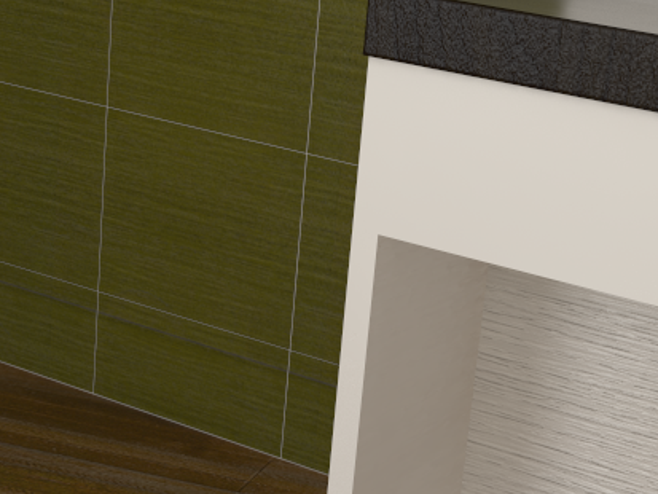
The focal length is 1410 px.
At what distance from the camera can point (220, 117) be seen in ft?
9.68

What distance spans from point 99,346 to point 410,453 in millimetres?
2051

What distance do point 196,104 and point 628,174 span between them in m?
2.03

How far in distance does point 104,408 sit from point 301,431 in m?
0.50

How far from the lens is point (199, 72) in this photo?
296 cm

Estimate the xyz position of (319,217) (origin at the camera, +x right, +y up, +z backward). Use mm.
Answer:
(-17, 59, -2849)

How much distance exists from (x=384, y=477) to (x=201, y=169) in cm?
181

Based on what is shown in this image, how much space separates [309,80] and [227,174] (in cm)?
29

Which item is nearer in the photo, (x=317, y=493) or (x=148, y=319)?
(x=317, y=493)

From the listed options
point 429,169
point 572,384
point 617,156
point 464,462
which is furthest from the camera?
point 464,462

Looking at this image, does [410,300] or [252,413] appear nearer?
[410,300]

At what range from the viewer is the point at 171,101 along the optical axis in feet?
9.89

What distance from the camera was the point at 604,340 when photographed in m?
1.28

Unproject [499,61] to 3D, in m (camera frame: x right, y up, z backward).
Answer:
(0.13, 0.14, -1.06)

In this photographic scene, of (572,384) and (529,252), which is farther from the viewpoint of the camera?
(572,384)

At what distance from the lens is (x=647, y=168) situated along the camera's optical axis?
1007 mm

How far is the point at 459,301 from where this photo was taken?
4.27ft

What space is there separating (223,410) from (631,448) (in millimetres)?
1874

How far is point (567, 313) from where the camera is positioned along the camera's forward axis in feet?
4.24

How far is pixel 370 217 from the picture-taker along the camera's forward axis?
115 centimetres

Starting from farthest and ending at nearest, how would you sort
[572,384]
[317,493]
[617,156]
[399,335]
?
[317,493], [572,384], [399,335], [617,156]

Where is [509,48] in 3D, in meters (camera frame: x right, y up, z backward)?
(0.13, 0.15, -1.05)

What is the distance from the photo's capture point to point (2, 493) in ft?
9.11
